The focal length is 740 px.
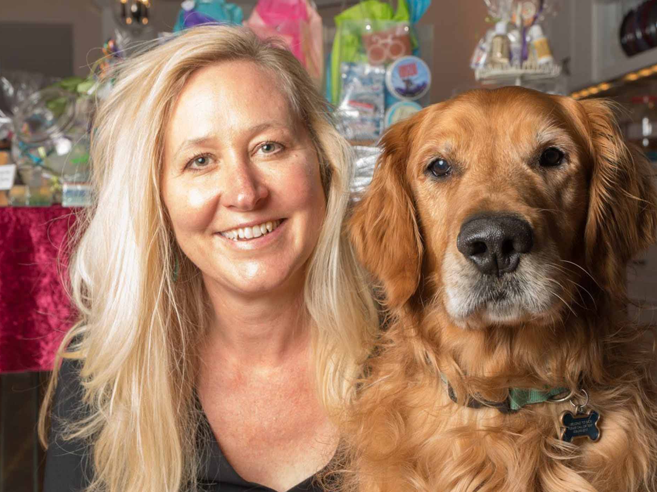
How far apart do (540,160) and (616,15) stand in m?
3.67

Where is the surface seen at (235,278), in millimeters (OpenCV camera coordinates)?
(-192, 66, 1519)

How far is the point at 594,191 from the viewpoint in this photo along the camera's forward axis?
1326 millimetres

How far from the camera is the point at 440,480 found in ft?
3.98

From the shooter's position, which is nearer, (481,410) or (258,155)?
(481,410)

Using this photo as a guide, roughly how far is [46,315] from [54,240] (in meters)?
0.22

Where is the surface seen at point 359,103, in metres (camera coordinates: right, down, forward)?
(0.10, -0.47, 2.42)

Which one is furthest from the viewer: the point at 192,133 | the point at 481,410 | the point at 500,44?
the point at 500,44

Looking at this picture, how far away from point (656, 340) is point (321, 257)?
0.70 metres

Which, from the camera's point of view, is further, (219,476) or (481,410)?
(219,476)

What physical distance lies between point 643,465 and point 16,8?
261 inches

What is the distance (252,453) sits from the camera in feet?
5.20

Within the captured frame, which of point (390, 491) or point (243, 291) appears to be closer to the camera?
point (390, 491)

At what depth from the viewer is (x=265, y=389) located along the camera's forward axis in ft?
5.43

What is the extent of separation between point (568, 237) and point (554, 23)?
4.19m

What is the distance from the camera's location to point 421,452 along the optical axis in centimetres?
126

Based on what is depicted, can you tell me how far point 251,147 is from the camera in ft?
4.91

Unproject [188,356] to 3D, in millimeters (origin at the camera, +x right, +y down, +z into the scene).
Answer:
(-322, 256, 1698)

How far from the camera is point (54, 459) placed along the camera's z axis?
1.71m

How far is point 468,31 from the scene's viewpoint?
14.5ft

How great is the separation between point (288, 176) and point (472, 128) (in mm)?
388

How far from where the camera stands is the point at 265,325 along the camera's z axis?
1641 millimetres

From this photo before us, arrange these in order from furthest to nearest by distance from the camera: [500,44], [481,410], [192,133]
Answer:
[500,44] → [192,133] → [481,410]
